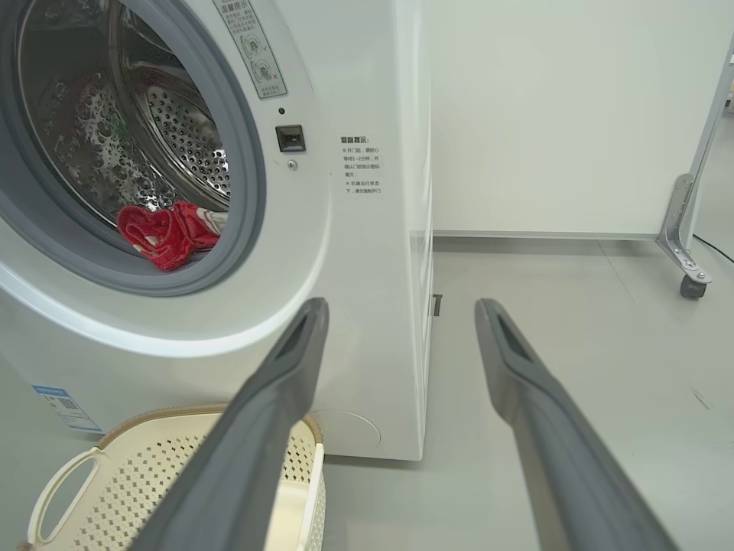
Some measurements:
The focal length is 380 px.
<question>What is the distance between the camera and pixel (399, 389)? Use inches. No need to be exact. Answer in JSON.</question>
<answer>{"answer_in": 16}</answer>
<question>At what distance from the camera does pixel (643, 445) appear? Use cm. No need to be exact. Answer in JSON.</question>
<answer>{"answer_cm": 50}</answer>
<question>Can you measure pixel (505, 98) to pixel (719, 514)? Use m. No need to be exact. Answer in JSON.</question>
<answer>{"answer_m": 0.73}</answer>
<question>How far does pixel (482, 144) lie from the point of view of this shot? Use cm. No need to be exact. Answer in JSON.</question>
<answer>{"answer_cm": 79}</answer>
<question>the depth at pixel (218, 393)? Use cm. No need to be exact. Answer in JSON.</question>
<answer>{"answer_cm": 46}</answer>
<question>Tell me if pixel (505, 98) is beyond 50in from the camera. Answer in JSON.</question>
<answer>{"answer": false}</answer>
